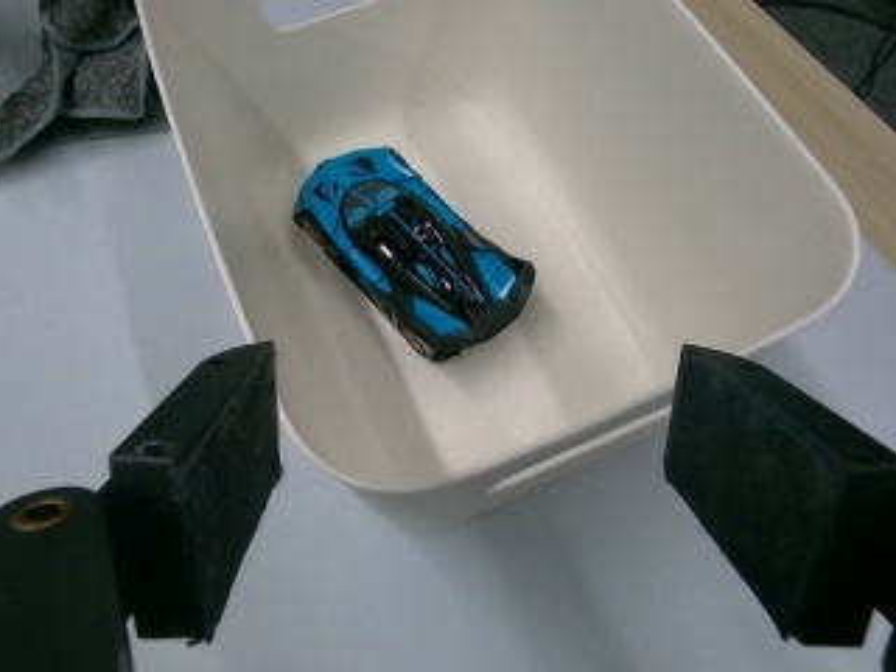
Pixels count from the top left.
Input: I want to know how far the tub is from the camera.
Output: approximately 26.9 cm
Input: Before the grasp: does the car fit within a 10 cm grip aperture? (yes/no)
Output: yes
